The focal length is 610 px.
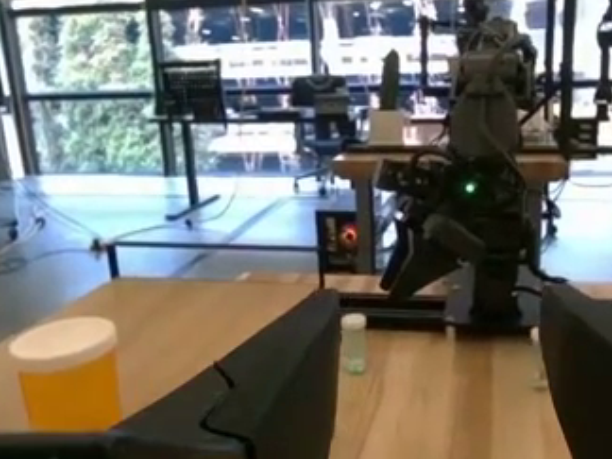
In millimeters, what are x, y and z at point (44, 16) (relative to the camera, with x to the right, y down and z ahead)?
(-1832, -1515, 4512)

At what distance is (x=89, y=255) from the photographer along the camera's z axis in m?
3.69

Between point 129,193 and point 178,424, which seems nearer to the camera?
point 178,424

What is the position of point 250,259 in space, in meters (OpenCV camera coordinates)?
(-0.289, 0.161, 3.397)

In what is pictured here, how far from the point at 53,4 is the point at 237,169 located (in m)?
1.76

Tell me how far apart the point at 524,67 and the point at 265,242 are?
9.757 ft

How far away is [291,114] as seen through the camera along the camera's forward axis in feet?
12.79

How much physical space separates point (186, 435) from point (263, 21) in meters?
4.27

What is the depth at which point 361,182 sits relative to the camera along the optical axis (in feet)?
7.03

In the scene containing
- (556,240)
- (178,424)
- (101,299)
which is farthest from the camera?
(556,240)

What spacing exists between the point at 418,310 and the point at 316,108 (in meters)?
3.10

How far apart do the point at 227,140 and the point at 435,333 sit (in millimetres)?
3617

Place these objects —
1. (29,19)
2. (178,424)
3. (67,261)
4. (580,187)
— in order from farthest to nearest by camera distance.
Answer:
1. (29,19)
2. (580,187)
3. (67,261)
4. (178,424)

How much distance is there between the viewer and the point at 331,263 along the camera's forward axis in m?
2.68

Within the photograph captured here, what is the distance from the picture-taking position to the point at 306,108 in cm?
388.2

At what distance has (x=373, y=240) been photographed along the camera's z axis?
224.0 cm

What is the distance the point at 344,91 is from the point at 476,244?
3308 millimetres

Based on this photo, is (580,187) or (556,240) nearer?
(556,240)

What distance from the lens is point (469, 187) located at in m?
0.58

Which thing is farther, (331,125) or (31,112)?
(31,112)

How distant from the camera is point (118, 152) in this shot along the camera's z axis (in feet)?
15.10

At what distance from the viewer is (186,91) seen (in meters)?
4.02

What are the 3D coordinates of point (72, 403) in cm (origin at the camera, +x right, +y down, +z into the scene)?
(-10.6, 8.0, 29.8)
